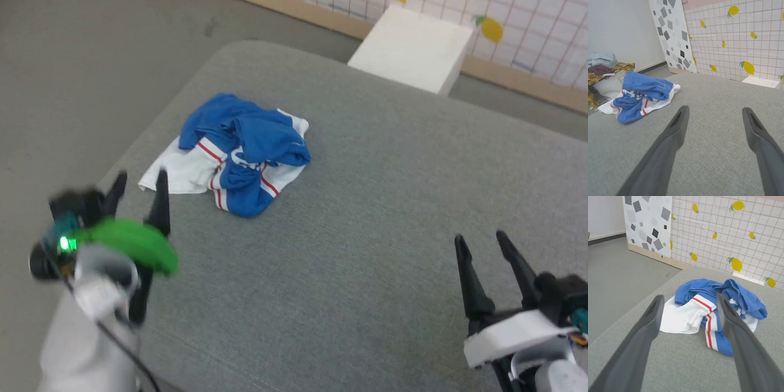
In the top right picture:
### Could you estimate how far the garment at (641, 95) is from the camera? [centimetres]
37.3

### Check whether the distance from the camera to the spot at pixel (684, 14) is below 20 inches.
No.

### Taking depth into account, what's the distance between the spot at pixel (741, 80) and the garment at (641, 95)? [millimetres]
780

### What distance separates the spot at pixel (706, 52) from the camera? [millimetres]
1089

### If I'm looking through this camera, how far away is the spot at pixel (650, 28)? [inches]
72.2

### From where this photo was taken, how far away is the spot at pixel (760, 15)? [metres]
0.656

